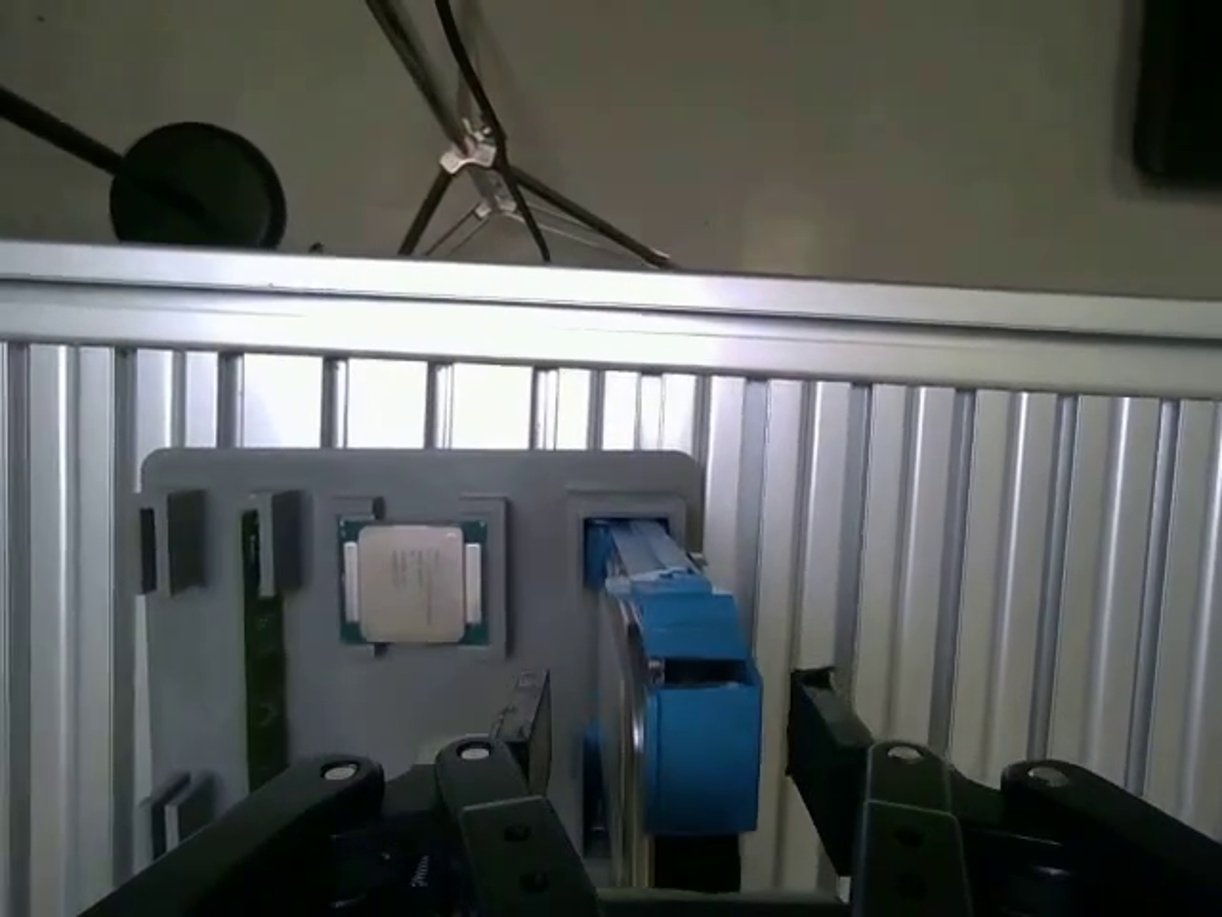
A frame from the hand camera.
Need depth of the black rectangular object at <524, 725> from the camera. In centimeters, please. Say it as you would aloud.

Thirteen centimetres

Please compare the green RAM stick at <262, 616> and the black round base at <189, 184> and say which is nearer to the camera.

The green RAM stick

